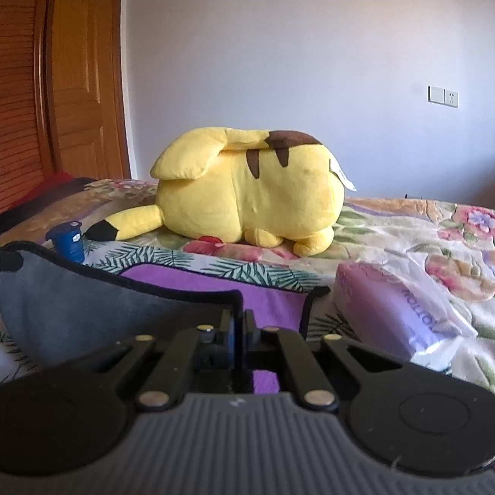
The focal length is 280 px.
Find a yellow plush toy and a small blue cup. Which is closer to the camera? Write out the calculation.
Yellow plush toy: at (267, 188), depth ≈ 46.5 cm
Small blue cup: at (66, 238), depth ≈ 39.0 cm
Depths: 39.0 < 46.5
Closer to the camera: small blue cup
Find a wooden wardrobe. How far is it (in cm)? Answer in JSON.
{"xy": [28, 95], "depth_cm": 58.3}
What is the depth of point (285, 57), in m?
1.130
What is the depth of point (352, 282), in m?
0.275
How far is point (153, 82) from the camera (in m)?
1.430
